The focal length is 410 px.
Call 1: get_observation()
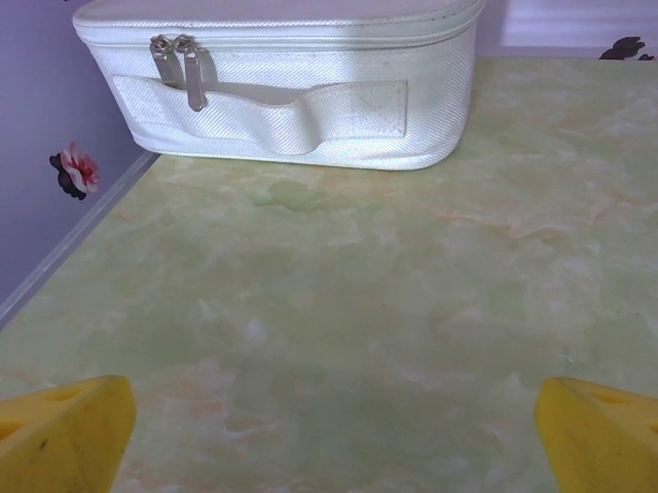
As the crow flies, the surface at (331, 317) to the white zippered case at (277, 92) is thirteen centimetres.
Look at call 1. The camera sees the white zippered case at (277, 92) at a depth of twenty-three centimetres.
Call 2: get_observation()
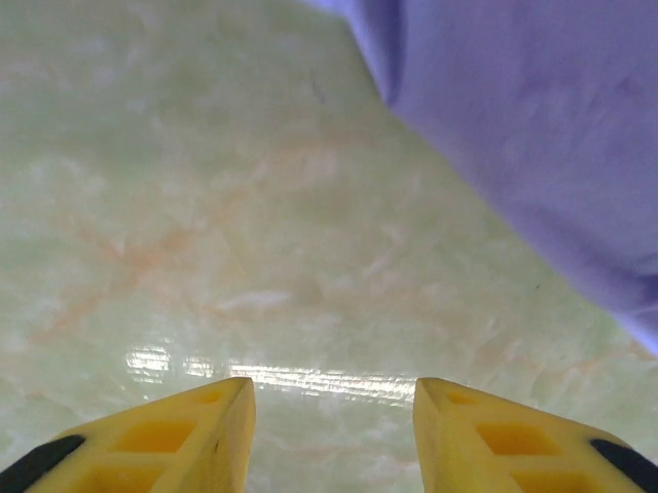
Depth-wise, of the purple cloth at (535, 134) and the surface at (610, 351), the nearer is the purple cloth at (535, 134).
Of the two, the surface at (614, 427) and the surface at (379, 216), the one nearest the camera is the surface at (379, 216).
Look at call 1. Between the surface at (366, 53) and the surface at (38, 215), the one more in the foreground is the surface at (366, 53).
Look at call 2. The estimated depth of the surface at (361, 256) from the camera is seventeen centimetres.
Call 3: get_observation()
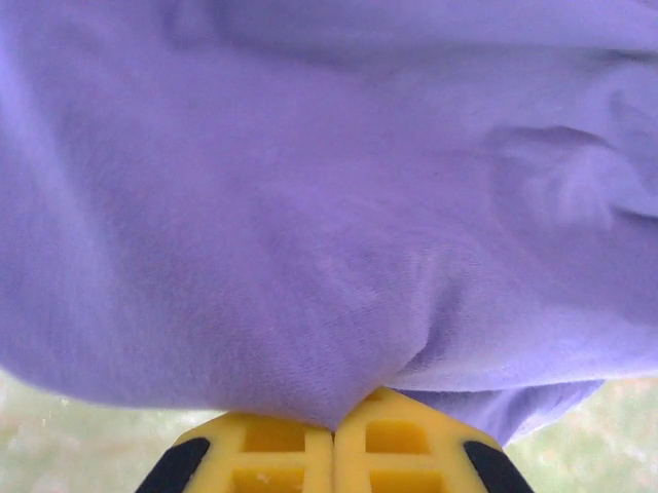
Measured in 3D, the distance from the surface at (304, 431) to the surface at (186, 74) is twelve centimetres.
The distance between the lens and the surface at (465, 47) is seventeen centimetres.
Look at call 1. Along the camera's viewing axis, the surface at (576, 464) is eight centimetres out.
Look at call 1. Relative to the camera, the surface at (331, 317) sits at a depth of nineteen centimetres.
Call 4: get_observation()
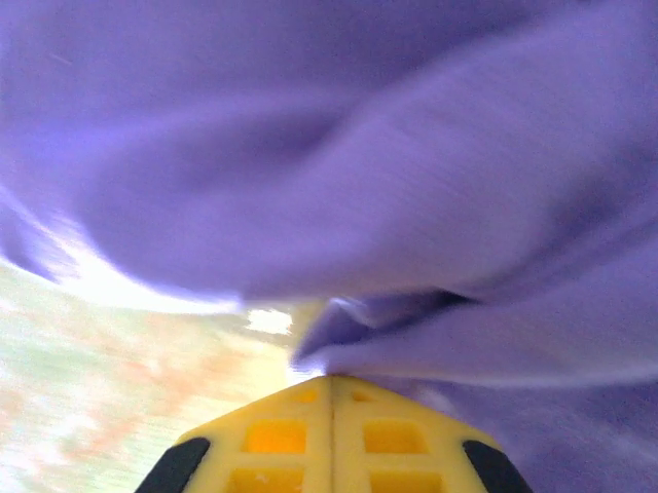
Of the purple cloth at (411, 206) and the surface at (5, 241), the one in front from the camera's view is the purple cloth at (411, 206).
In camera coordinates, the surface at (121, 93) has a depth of nine centimetres.
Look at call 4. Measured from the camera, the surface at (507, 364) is nine centimetres away.
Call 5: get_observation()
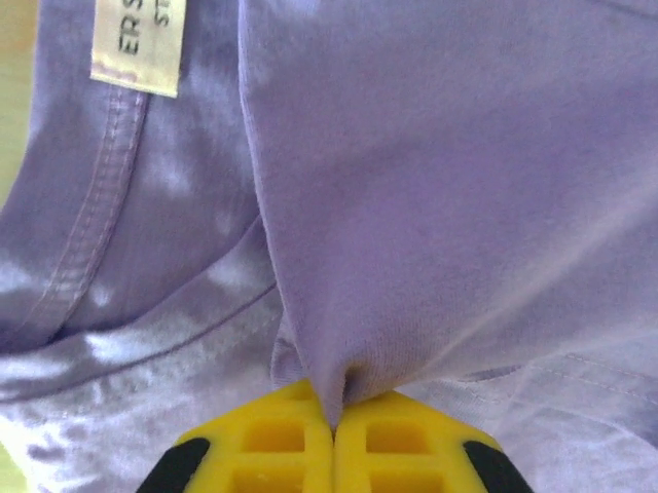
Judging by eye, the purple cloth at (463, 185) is nine centimetres from the camera.
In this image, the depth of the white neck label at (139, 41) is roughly eight centimetres.
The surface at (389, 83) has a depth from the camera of nine centimetres.
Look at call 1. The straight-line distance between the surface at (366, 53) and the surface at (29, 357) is twenty-two centimetres.
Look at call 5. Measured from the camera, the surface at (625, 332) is eleven centimetres away.
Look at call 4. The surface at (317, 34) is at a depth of eight centimetres.
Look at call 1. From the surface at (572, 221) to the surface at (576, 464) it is seventeen centimetres.
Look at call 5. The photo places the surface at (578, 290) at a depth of eleven centimetres.
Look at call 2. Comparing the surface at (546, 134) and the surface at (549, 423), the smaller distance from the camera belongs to the surface at (549, 423).
